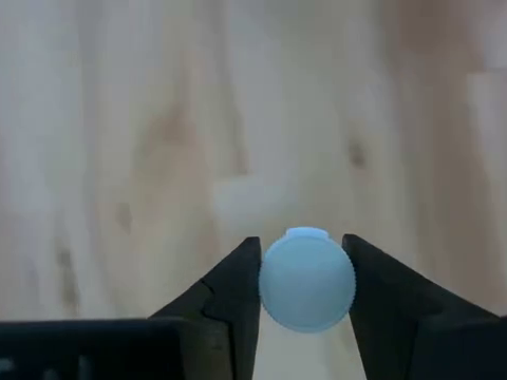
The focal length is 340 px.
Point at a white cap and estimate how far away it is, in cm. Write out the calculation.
Pixel: (307, 274)
Endpoints: (270, 246), (341, 317)
Size in pixels = √((341 − 270)² + (317 − 246)²) = 100 px
Real size ≈ 2.6 cm
Depth = focal length × real size ÷ size in pixels = 340 × 2.6 ÷ 100 = 8.8 cm
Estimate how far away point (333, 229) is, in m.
0.162
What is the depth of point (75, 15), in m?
0.179
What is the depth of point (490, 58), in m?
0.158
